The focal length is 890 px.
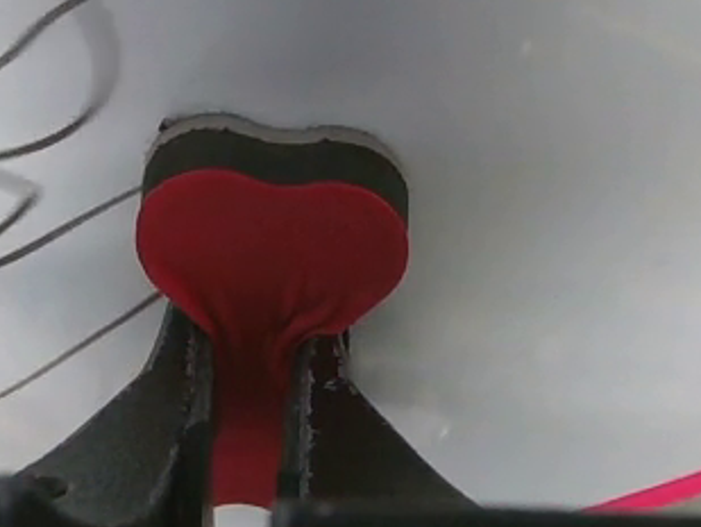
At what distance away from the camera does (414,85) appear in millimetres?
124

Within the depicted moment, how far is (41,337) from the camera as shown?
0.561 feet

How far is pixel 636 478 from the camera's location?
18.0 centimetres

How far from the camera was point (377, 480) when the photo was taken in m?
0.082

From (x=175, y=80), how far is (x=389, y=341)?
60 millimetres

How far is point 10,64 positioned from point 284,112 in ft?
0.135

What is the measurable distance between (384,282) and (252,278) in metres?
0.018

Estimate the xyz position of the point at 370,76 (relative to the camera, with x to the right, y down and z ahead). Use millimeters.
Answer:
(3, -26, 123)

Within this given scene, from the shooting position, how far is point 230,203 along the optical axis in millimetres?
117

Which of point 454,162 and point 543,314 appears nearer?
point 454,162

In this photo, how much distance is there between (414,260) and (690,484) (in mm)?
81

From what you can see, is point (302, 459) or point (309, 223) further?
point (309, 223)

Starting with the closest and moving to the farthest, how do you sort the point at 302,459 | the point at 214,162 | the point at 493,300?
the point at 302,459
the point at 214,162
the point at 493,300

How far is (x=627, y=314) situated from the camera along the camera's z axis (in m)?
0.153

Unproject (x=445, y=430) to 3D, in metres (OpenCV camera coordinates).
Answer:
(0.018, 0.032, 0.172)

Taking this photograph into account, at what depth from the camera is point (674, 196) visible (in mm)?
135

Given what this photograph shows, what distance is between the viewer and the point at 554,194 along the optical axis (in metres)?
0.136

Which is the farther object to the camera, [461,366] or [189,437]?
[461,366]

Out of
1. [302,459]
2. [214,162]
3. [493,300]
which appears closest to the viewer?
[302,459]

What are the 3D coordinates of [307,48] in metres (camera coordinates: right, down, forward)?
(-0.006, -0.029, 0.120)

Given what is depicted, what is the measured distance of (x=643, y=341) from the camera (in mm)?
157
